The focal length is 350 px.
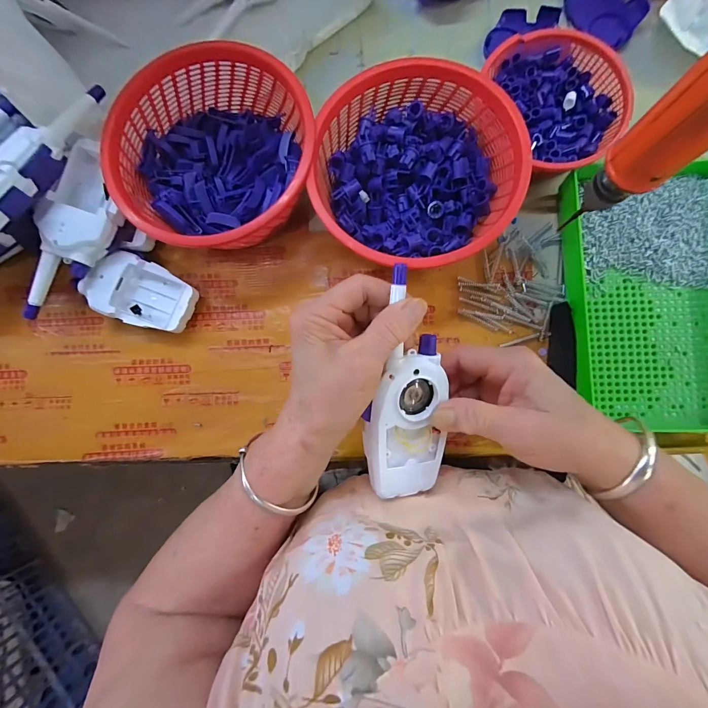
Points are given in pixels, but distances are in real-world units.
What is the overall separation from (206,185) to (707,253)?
0.477m

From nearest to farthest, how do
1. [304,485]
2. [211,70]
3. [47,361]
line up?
[304,485], [211,70], [47,361]

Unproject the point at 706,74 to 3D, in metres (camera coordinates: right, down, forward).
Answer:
(0.142, -0.112, 0.140)

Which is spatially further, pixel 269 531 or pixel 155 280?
pixel 155 280

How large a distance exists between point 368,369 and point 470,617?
137 millimetres

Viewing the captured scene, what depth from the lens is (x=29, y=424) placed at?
354 mm

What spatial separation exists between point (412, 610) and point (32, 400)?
0.412 meters

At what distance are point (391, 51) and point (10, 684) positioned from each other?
1441mm

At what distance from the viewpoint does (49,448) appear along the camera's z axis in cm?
35.2

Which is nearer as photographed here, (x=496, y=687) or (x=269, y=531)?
(x=496, y=687)

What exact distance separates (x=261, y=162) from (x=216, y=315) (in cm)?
15.8

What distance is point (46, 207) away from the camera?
0.990 feet

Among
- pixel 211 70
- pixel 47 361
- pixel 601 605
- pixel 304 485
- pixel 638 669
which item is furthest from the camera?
pixel 47 361

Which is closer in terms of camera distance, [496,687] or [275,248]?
[496,687]

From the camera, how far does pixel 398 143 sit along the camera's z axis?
31.9cm

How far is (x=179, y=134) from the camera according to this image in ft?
1.102

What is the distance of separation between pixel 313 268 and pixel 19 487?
1276 mm

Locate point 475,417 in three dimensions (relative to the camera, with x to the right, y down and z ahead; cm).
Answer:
(8.1, 4.2, 23.2)

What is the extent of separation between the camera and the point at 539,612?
0.171 metres

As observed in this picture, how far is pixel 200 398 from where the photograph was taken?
351 millimetres

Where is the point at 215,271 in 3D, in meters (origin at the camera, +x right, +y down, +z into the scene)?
(-0.146, -0.088, 0.367)

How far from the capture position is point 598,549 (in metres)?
0.191

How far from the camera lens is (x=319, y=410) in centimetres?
21.3
